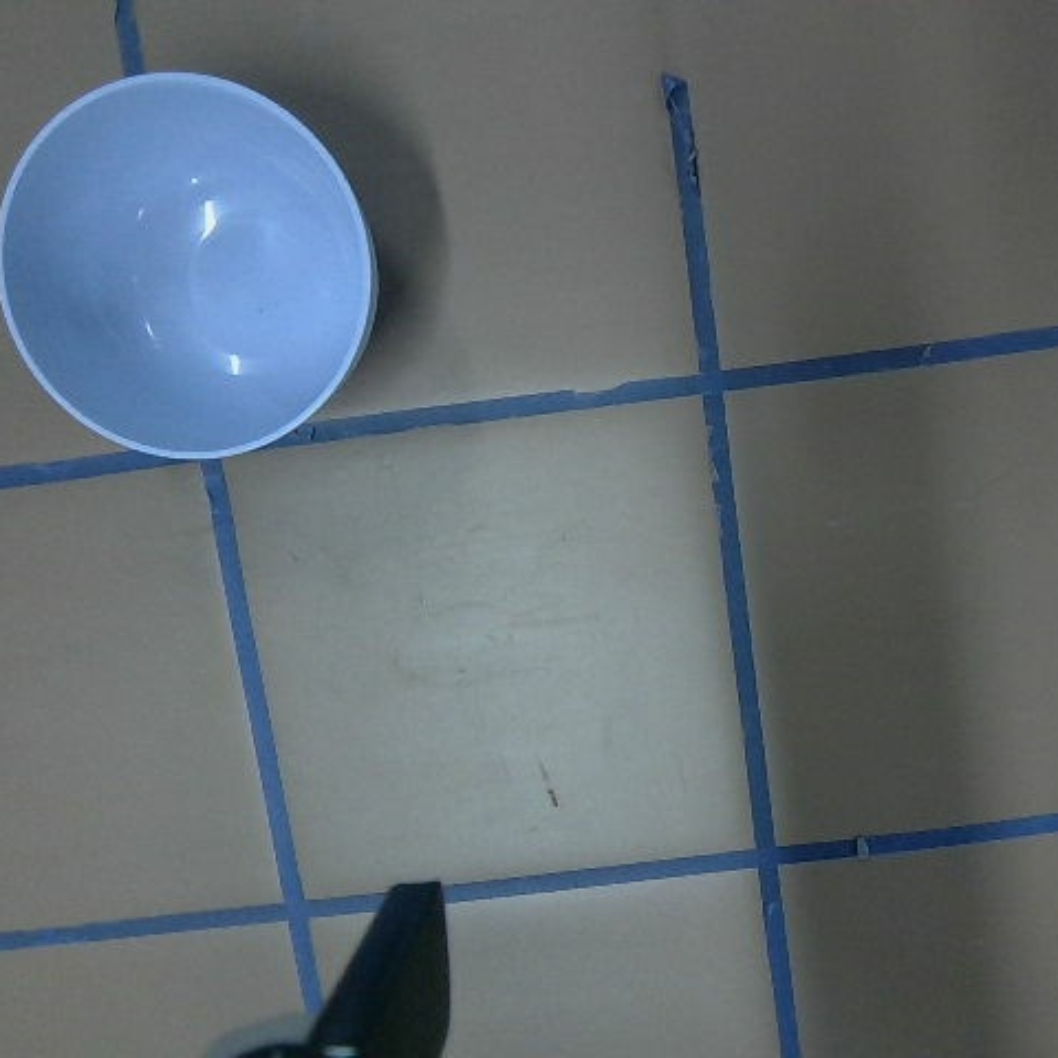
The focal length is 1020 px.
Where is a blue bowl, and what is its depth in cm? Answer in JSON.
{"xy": [188, 263], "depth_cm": 46.1}
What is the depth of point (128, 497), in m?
0.49
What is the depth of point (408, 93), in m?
0.46
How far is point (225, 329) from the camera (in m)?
0.47
